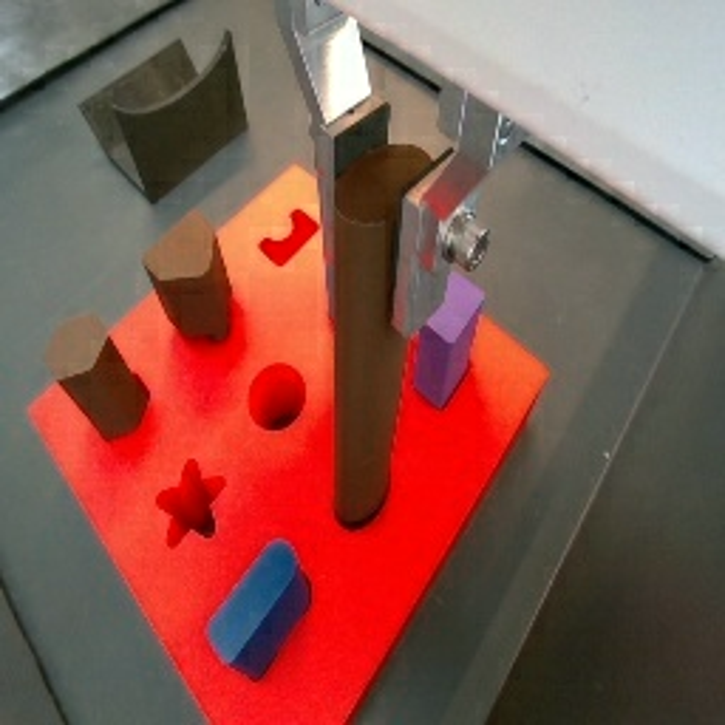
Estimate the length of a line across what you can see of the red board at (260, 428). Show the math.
Real size ≈ 22.7 cm
Edge pixels: (139, 307), (424, 591)
Size in the image = √((424 − 139)² + (591 − 307)²) = 402 px
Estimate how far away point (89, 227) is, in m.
0.408
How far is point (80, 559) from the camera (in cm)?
28.0
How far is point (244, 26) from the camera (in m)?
0.553
